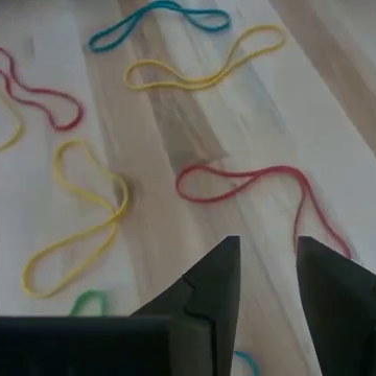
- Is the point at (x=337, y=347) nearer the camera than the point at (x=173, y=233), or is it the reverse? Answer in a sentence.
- The point at (x=337, y=347) is closer.
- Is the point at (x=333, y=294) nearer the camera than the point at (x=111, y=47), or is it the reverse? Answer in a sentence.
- The point at (x=333, y=294) is closer.
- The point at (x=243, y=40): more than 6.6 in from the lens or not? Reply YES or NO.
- YES.
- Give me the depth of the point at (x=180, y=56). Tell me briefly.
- 11.7 in.
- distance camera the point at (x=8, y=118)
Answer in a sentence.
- Its depth is about 12.1 in.
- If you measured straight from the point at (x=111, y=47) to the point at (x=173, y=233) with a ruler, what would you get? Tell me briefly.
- Roughly 7.6 in.
